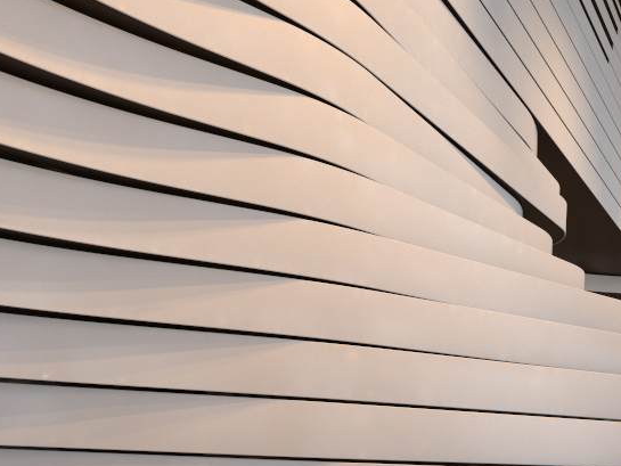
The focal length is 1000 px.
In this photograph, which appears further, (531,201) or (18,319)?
(531,201)

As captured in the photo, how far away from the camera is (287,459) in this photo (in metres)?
3.11

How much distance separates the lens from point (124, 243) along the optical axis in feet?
8.94

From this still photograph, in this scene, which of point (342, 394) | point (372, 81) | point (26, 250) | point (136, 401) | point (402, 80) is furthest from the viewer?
point (402, 80)

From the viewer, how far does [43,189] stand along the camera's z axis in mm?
2605

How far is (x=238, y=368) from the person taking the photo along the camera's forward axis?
2.90 meters

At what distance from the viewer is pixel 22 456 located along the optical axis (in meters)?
2.73

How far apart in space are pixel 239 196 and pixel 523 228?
1.98 meters

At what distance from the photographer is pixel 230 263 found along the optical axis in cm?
288

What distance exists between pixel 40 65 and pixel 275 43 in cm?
76

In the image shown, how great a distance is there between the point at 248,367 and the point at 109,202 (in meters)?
0.61

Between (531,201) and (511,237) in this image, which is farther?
(531,201)

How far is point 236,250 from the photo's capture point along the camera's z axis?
290 cm

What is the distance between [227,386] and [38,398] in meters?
0.53

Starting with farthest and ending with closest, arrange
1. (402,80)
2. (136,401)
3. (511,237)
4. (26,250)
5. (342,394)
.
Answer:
1. (511,237)
2. (402,80)
3. (342,394)
4. (136,401)
5. (26,250)

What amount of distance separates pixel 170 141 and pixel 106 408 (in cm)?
75

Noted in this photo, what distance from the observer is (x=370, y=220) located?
3.25 meters

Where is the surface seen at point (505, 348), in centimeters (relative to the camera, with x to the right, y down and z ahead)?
(69, 40, 353)

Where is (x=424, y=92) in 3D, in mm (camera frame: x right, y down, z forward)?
(419, -505, 3817)

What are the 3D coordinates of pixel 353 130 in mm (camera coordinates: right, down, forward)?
(136, -314, 3238)

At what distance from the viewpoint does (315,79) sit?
10.2ft

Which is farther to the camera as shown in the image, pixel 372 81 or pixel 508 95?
pixel 508 95

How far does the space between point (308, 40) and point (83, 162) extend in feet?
2.74
